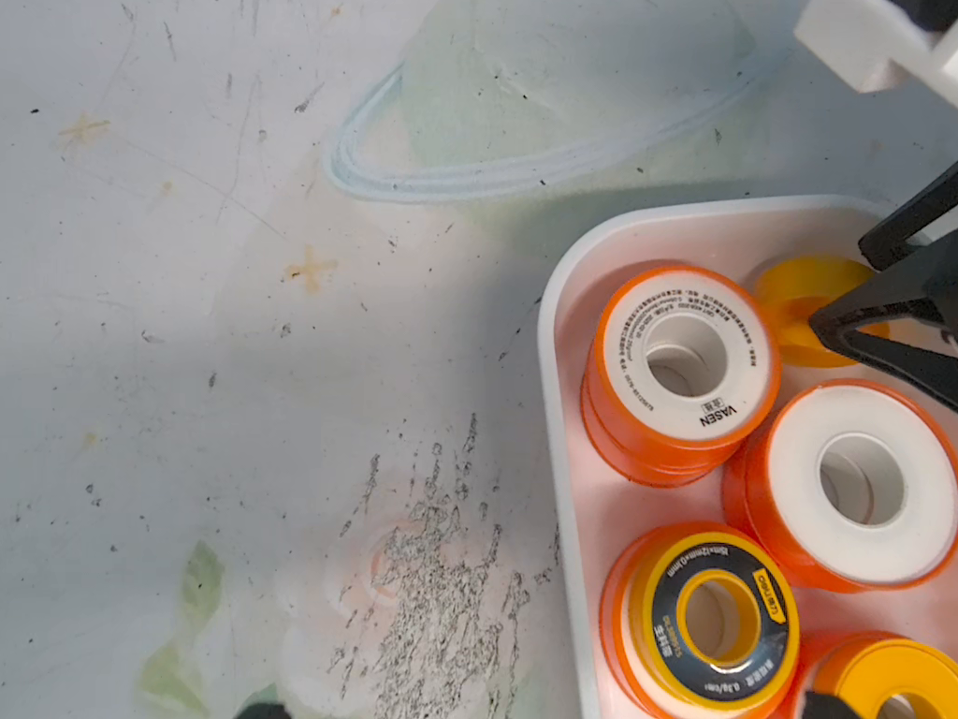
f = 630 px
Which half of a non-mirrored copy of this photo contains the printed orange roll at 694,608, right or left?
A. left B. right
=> B.
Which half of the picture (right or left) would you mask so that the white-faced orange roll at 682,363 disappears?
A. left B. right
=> B.
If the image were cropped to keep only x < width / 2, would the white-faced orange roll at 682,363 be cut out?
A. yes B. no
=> A.
